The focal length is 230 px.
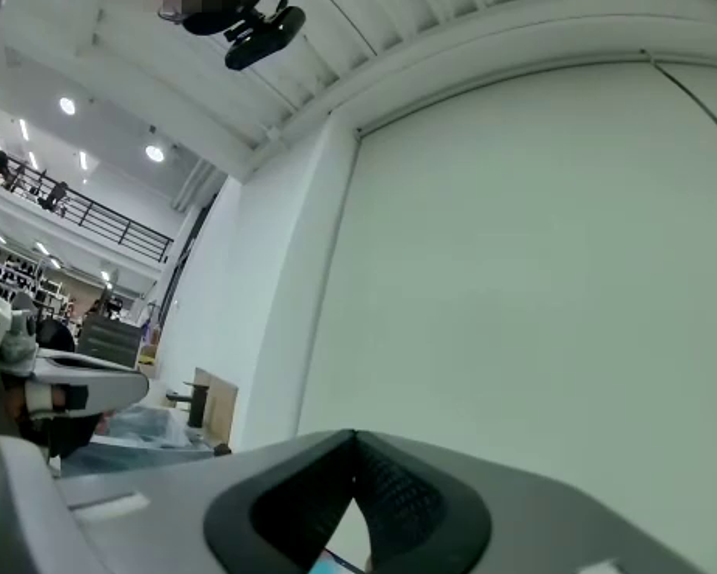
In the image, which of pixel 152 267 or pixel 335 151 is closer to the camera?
pixel 335 151

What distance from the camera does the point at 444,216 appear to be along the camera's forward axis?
76.5cm

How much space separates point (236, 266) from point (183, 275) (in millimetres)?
1834

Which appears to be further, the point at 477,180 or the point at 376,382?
the point at 477,180

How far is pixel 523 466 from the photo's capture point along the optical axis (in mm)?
356

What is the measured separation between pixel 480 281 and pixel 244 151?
7.474 feet

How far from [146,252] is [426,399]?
24.551 feet

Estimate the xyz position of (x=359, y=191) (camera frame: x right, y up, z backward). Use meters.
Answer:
(0.004, 0.474, -1.138)

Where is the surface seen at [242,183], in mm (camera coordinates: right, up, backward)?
(-1081, 999, -2039)

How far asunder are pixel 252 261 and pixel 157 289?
18.367ft

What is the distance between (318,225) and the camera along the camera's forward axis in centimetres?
104.6

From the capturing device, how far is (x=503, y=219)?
0.631m

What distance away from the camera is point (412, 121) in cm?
114.5

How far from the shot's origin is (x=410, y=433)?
0.538 metres

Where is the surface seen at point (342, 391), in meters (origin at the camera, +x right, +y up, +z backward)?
(-0.054, -0.345, -0.723)

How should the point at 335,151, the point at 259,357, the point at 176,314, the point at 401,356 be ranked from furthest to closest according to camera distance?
the point at 176,314, the point at 335,151, the point at 259,357, the point at 401,356

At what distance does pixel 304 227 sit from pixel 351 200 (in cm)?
30.2

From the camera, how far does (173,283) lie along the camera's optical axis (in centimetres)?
467.2

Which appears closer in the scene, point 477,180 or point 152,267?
point 477,180

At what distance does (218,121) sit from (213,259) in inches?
49.28

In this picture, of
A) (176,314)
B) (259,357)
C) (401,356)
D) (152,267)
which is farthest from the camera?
(152,267)

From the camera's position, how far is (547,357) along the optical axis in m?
0.428

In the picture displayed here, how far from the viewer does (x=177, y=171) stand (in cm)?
490.2
